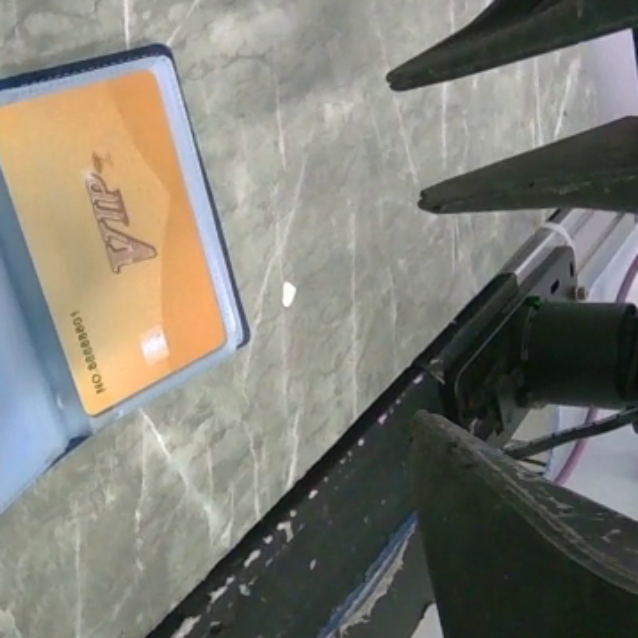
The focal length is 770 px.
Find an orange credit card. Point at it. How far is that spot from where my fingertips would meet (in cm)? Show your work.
Where the fingertips would meet: at (199, 425), depth: about 14.9 cm
Orange credit card: at (84, 141), depth: about 20.7 cm
Forward = object depth - fingertip depth = 20.7 - 14.9 = 5.8 cm
Right of the fingertips: about -3.3 cm
Down from the fingertips: about -6.9 cm
Distance = sqrt(forward^2 + right^2 + down^2) = sqrt(5.8^2 + (-3.3)^2 + (-6.9)^2) = 9.6 cm
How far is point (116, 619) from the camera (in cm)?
24.6
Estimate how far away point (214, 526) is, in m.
0.279
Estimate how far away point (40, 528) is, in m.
0.223
